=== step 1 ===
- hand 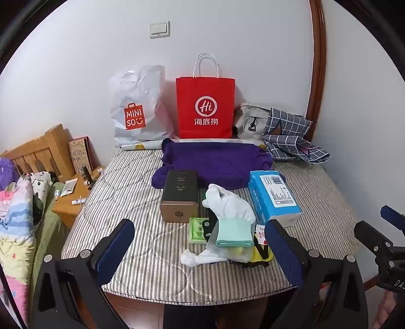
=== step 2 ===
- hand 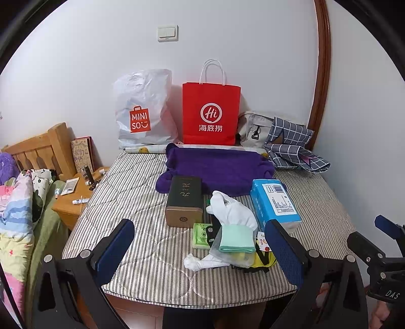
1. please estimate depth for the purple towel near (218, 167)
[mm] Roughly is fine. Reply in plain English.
Close to 550mm.
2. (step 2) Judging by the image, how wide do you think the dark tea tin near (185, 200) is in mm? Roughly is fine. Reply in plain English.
I'd estimate 79mm.
